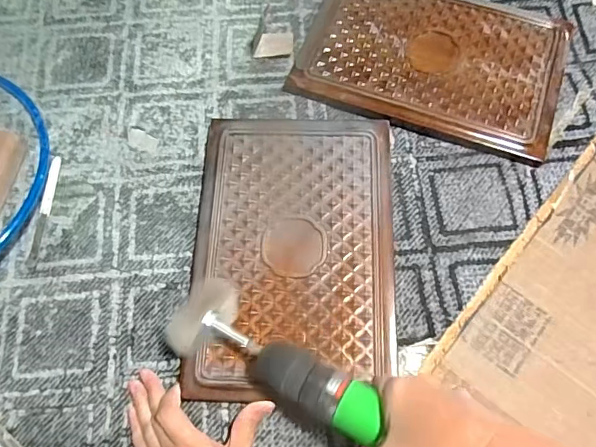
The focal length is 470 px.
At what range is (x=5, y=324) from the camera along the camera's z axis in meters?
0.49

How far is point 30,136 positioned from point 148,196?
16.8 centimetres

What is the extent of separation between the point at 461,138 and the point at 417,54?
123mm

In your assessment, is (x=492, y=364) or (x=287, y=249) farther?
(x=492, y=364)

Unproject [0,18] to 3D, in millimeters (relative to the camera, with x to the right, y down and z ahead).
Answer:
(-401, -276, 630)

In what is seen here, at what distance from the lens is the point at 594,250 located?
1347 mm

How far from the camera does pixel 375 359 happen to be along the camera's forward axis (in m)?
0.45

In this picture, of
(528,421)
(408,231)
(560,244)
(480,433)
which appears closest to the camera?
(480,433)

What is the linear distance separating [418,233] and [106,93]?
42.0 cm

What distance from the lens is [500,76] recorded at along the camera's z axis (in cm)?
56.5

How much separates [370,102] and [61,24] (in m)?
0.43

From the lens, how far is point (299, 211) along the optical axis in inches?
19.96

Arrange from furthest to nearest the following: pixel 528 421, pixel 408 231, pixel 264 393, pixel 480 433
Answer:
1. pixel 528 421
2. pixel 408 231
3. pixel 264 393
4. pixel 480 433

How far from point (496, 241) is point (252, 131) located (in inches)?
11.83

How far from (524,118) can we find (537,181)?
77 millimetres

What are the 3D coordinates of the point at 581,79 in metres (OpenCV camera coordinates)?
(0.350, -0.178, 0.577)

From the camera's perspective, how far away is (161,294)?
0.50 m

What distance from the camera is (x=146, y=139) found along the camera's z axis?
56.4 cm

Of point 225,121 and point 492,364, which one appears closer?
point 225,121

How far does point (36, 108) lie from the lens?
572 mm

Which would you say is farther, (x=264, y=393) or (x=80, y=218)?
(x=80, y=218)

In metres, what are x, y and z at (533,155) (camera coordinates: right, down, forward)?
(0.271, -0.078, 0.537)

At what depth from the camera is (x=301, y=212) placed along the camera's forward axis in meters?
0.51
